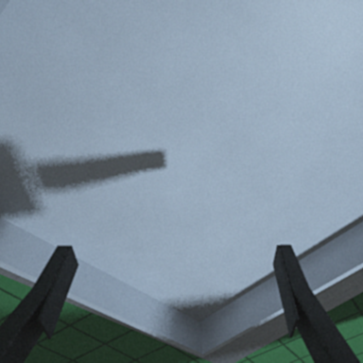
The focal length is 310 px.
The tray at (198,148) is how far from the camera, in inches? 7.9 in.
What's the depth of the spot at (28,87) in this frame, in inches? 6.9 in.
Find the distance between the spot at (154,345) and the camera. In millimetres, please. 342 mm.
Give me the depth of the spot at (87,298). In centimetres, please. 23.6 cm.
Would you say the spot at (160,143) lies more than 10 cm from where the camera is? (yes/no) Yes.
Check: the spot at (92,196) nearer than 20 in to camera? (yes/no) Yes.
